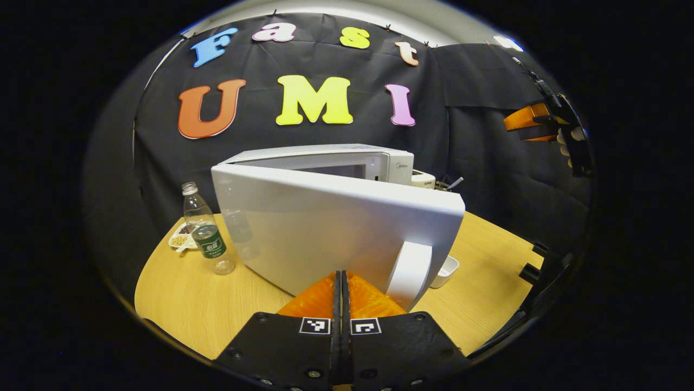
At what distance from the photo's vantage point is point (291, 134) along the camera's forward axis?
62.1 centimetres

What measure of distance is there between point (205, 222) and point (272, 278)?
164 millimetres

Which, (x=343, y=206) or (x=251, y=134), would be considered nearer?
(x=343, y=206)

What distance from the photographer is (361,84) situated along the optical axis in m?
0.680

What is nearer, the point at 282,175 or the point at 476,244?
the point at 282,175

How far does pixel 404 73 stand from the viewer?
0.718m

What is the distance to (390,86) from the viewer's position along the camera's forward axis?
0.711 meters

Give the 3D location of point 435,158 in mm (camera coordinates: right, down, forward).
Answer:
(519, -260, 872)

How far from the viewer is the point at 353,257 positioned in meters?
0.142

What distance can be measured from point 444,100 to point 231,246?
129.7 centimetres

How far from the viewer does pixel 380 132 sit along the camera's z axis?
779 mm

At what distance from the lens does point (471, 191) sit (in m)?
0.921

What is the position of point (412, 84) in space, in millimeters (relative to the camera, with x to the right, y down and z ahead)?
(396, -753, 745)

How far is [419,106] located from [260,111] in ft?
2.724

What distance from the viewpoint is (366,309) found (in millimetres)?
82

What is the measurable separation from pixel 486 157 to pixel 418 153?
0.554 meters

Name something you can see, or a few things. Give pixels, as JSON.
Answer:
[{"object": "water bottle", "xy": [209, 239]}, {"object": "small snack plate", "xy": [181, 241]}]
